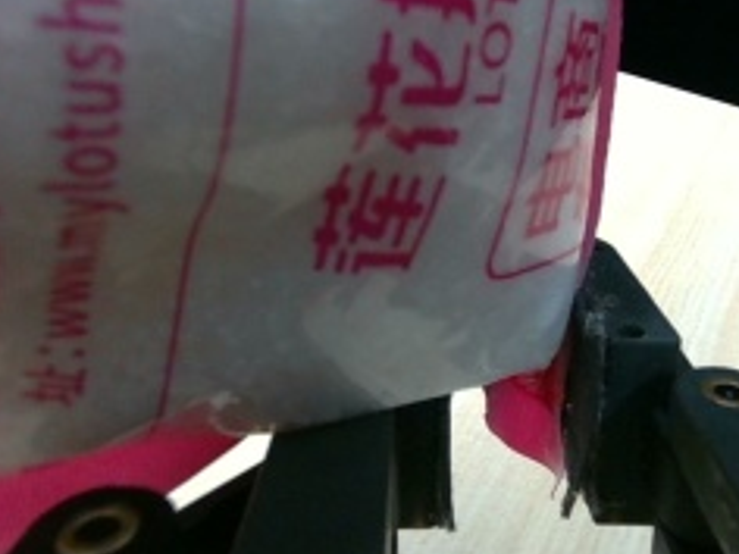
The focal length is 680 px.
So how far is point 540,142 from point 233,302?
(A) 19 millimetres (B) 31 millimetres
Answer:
B
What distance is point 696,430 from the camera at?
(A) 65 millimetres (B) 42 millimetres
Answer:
A
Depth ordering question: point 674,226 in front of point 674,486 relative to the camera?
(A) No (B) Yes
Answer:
A
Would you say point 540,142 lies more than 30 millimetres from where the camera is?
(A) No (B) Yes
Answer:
B
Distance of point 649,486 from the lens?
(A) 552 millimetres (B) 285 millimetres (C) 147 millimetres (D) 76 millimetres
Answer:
D
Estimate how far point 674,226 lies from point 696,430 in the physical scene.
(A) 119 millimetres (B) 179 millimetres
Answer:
B
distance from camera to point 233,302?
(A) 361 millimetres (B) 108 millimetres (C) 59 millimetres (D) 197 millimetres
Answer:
C
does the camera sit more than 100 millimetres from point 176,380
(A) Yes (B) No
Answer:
B
